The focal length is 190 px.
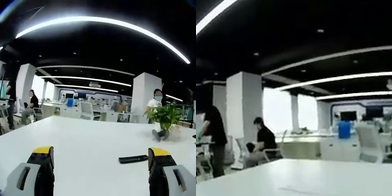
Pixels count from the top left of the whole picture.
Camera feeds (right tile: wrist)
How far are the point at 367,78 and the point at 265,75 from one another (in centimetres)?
258.2

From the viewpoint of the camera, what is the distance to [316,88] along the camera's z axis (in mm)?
5023

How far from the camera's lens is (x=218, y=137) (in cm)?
252.8

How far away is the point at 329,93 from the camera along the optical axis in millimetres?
4927

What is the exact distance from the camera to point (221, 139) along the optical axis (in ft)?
8.424

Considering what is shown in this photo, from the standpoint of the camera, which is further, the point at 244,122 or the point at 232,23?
the point at 244,122

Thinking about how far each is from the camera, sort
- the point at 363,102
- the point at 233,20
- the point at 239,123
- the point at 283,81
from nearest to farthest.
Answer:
the point at 233,20 < the point at 239,123 < the point at 363,102 < the point at 283,81

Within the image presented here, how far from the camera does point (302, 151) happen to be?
10.652ft

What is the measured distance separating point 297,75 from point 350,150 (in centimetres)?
290.2

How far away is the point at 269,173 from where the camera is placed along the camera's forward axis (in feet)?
3.094

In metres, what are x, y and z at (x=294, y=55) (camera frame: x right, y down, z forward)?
(-0.020, -0.873, 3.746)

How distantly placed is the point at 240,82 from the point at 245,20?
174.3 cm

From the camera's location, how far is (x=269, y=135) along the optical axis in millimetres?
2993

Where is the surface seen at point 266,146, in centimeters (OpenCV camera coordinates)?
(-44.5, 75.6, 288.1)

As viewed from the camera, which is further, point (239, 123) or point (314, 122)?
point (314, 122)

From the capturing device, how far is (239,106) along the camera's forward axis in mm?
3963

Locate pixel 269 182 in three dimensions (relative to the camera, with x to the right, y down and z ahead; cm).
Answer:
(-11.5, 36.8, 77.0)

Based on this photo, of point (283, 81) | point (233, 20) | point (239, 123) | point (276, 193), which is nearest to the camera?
point (276, 193)

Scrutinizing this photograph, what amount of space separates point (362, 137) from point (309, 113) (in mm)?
2723

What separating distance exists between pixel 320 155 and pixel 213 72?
2.917 metres

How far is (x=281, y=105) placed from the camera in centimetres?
504.7

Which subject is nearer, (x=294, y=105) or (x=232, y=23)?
(x=232, y=23)

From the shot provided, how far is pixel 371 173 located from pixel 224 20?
2744 millimetres
